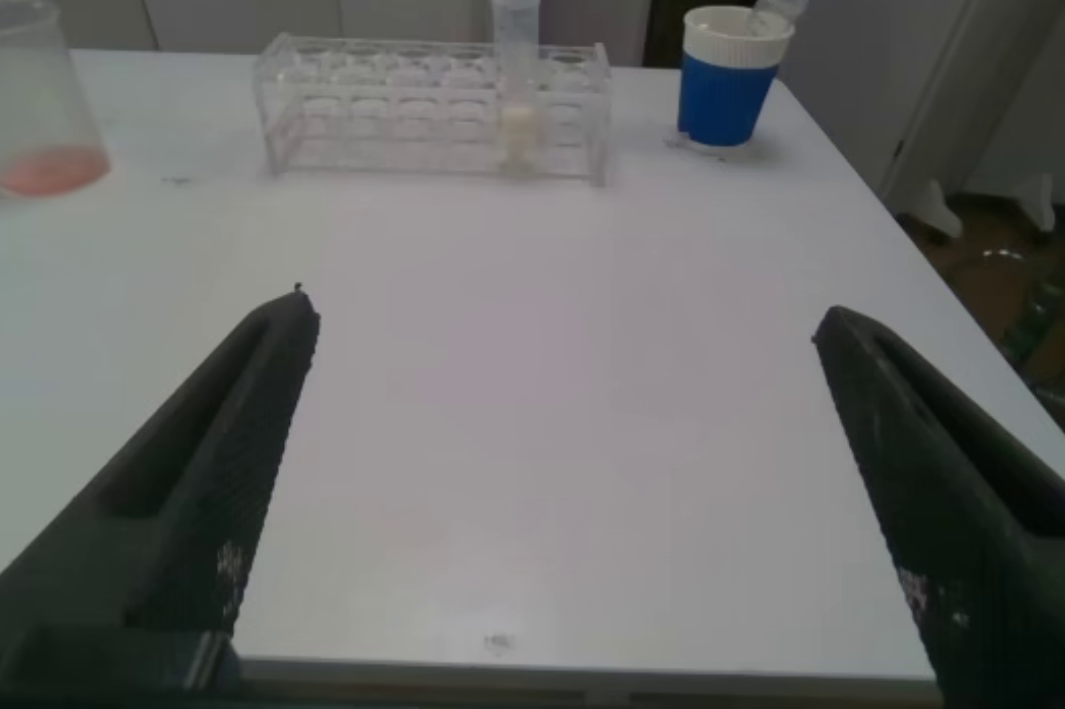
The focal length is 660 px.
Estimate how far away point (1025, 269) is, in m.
1.569
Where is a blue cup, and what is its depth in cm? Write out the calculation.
Location: (730, 59)
Edges: (681, 74), (770, 81)
Size in pixels = sqrt((770 - 681)^2 + (81 - 74)^2) = 89 px
True size: about 6.3 cm
Depth = focal length * true size / size in pixels = 660 * 6.3 / 89 = 46.7 cm
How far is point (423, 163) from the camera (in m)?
0.477
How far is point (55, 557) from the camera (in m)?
0.070
